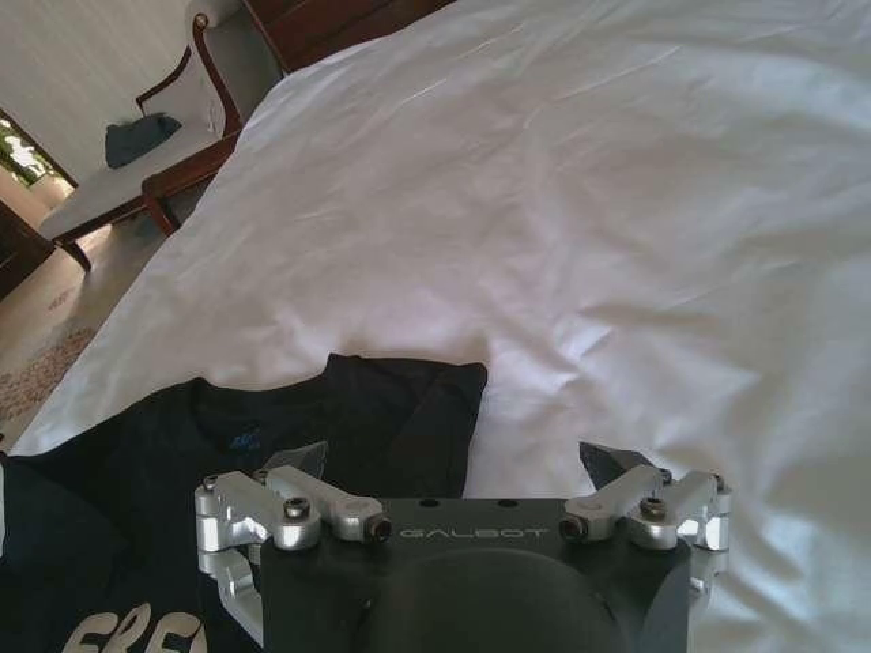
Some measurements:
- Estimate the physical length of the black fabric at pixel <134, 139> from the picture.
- 0.45 meters
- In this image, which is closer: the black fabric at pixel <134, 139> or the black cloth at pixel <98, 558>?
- The black cloth
